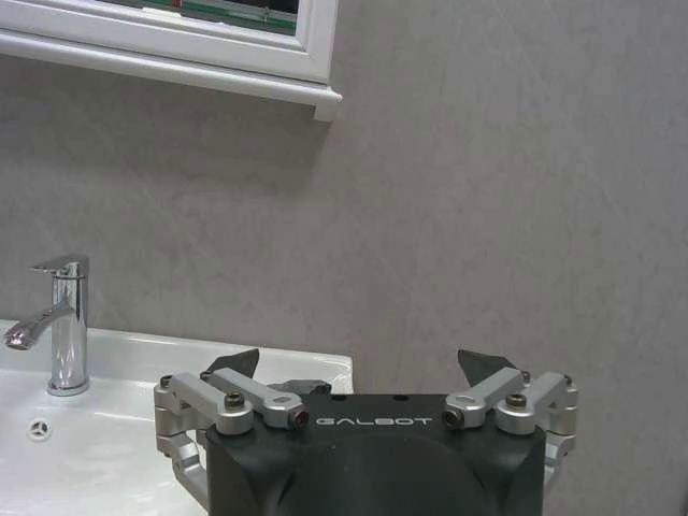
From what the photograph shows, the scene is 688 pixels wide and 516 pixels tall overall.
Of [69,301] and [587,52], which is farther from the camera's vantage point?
[587,52]

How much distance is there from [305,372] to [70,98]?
1.731 ft

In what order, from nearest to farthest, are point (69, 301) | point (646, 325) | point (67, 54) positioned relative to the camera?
point (67, 54) → point (69, 301) → point (646, 325)

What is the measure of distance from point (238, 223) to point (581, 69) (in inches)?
23.27

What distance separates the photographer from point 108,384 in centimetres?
60.7

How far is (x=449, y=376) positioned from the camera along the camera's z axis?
70.9 cm

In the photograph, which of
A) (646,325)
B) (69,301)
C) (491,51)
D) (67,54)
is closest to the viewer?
(67,54)

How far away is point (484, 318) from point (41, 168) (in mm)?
723

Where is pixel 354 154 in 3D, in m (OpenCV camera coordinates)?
(0.026, -0.164, 0.642)

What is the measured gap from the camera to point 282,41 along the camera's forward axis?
508 mm

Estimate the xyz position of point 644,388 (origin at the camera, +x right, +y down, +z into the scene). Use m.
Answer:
(0.546, 0.227, 0.732)

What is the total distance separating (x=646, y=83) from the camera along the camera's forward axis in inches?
26.12

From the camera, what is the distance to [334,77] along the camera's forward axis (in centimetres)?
62.4

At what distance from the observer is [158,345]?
62.8 centimetres

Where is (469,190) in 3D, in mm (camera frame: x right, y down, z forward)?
(211, -112, 666)

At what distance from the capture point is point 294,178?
0.64 m

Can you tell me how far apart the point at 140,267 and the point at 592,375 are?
777mm

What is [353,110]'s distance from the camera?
24.91 inches

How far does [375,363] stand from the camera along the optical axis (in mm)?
694

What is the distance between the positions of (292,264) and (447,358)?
0.30 meters

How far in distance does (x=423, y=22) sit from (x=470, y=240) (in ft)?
1.12

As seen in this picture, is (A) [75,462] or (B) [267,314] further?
(B) [267,314]

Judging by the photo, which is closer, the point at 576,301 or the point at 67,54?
the point at 67,54
